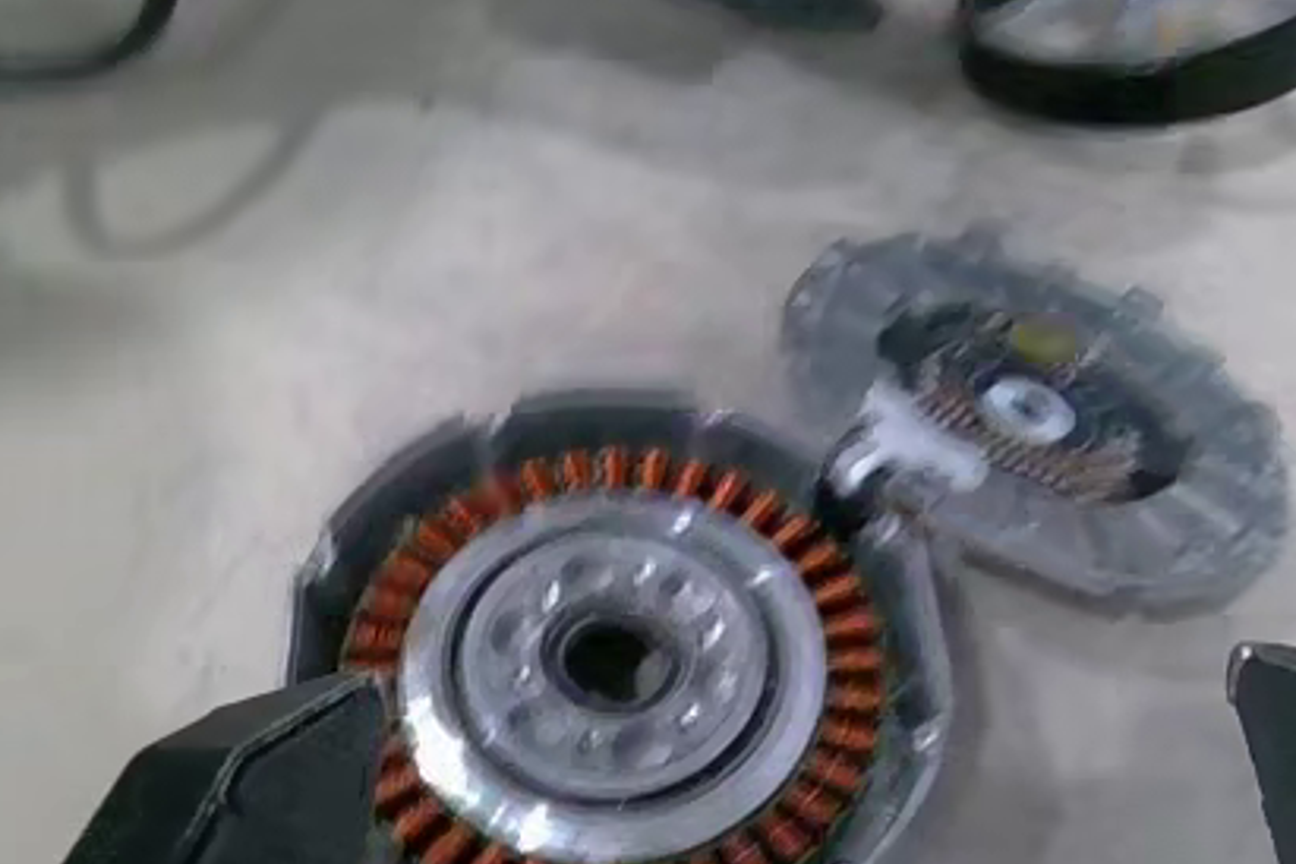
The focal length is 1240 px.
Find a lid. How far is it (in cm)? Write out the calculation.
Position in the image: (1026, 402)
Endpoints: (785, 308), (1289, 518)
Apparent size = sqrt((1289 - 785)**2 + (518 - 308)**2) = 546 px
Physical size ~ 9.3 cm
Depth = focal length * physical size / apparent size = 1240 * 9.3 / 546 = 21.1 cm
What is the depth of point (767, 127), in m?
0.280
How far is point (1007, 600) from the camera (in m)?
0.211
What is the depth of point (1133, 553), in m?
0.195
